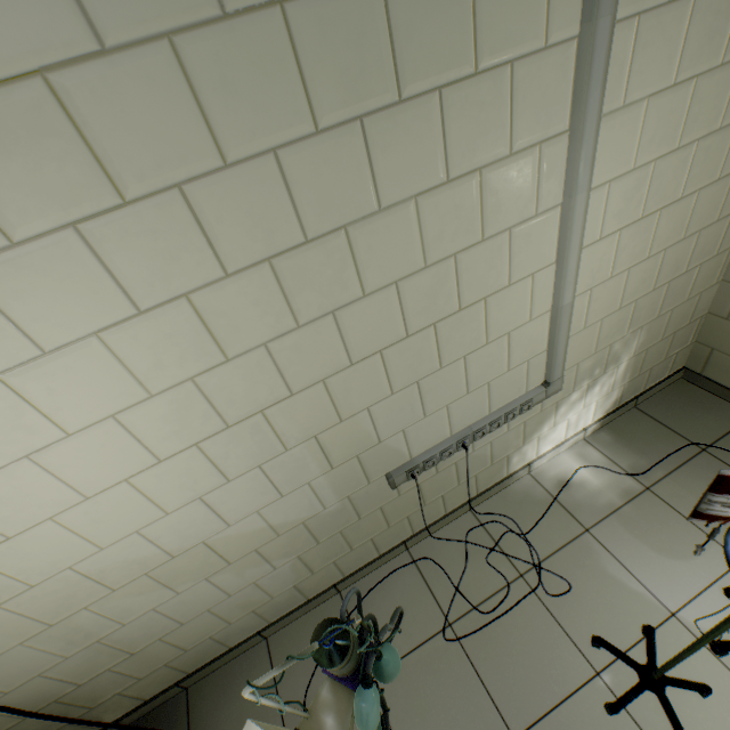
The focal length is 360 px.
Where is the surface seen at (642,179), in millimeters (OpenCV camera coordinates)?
(1178, -786, 1548)

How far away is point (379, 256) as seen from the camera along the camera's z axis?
1.21m

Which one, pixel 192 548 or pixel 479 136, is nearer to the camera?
pixel 479 136

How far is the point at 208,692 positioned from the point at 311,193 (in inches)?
106

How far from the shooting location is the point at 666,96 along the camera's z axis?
4.49 ft

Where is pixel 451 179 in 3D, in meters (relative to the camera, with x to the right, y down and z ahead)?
(0.28, -0.60, 1.18)

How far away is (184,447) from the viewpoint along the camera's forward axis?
4.20ft

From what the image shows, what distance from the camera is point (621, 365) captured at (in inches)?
92.8

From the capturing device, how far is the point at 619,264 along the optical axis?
70.4 inches

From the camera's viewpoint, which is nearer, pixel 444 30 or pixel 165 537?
pixel 444 30

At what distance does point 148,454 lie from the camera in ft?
4.05

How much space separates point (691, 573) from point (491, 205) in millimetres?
2225

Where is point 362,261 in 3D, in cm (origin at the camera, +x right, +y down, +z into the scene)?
(-1, -34, 120)

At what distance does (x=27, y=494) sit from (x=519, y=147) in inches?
75.9

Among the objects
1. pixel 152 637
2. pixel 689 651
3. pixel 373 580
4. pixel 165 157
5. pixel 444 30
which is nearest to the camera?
pixel 165 157

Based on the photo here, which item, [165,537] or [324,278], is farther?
[165,537]

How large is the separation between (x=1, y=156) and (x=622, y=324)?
260 cm

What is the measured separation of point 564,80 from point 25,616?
267 centimetres

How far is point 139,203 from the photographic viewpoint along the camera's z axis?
34.3 inches

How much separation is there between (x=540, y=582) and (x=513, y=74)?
2.40 meters

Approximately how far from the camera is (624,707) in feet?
5.45

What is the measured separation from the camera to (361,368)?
4.71 ft

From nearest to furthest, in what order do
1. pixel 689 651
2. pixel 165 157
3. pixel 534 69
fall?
1. pixel 165 157
2. pixel 534 69
3. pixel 689 651
